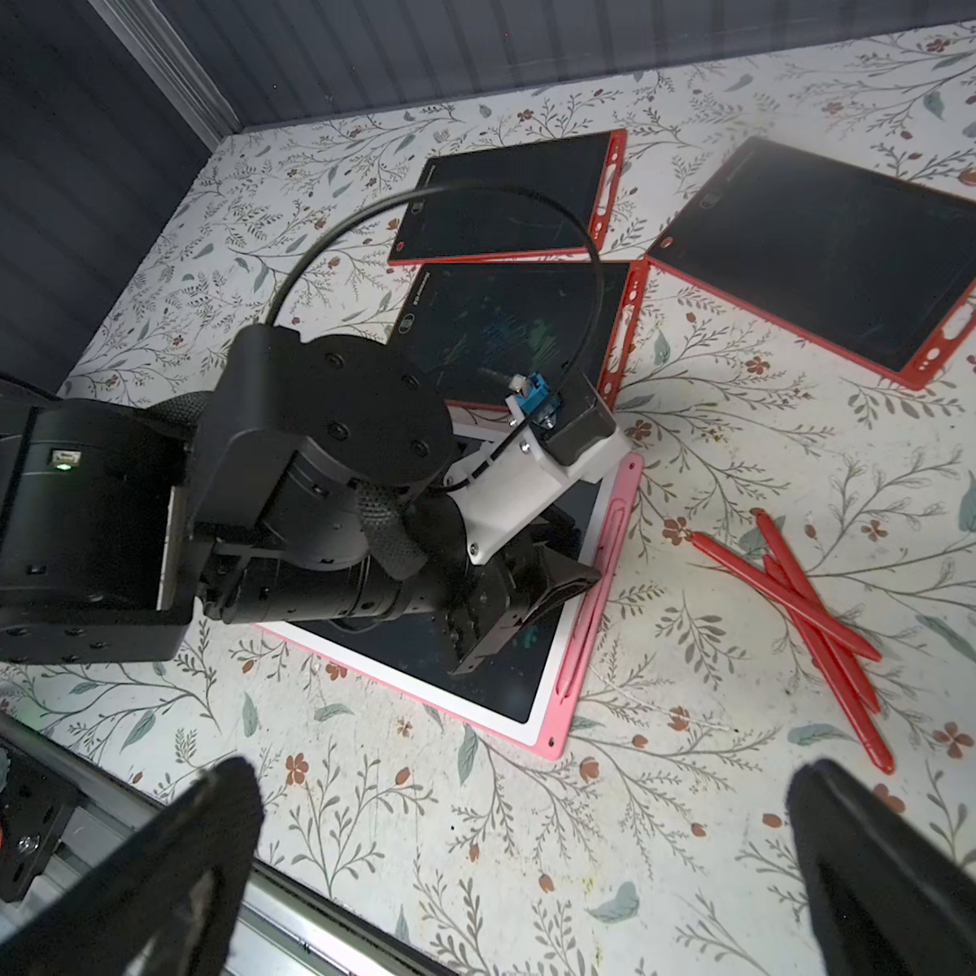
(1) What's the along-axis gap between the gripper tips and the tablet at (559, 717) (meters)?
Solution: 0.166m
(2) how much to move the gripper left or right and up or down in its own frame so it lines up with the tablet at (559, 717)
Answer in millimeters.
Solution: Right: 12mm; down: 172mm
